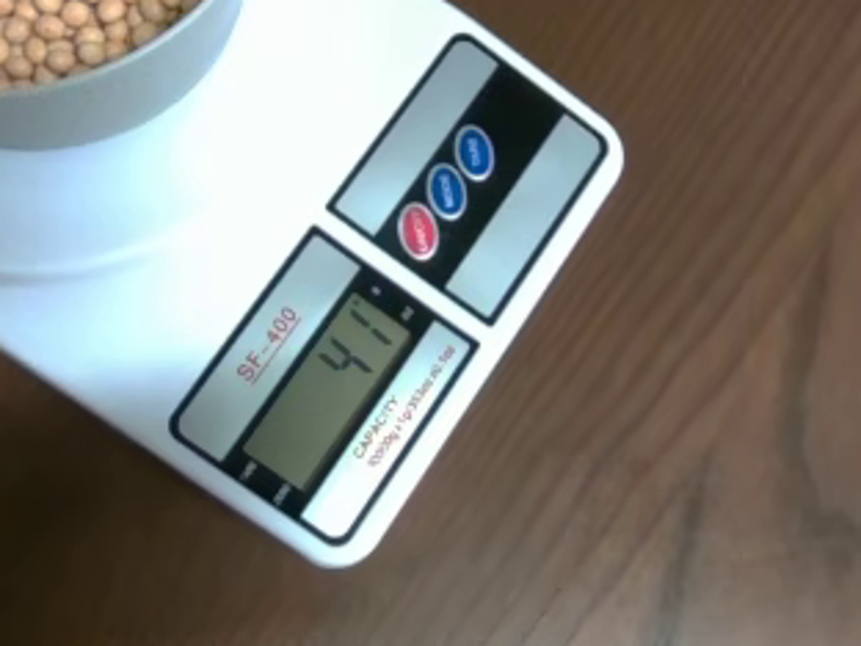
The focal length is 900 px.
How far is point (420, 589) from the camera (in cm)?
24.4
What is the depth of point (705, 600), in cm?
25.0
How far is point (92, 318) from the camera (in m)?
0.227
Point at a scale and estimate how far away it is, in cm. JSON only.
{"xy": [263, 269], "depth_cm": 23.6}
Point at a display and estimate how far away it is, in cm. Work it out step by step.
Location: (343, 371)
Edge pixels: (272, 471), (385, 312)
Size in pixels = √((385 - 272)² + (471 - 312)²) = 195 px
Physical size ≈ 5.2 cm
Depth = focal length × physical size / size in pixels = 900 × 5.2 / 195 = 24.0 cm
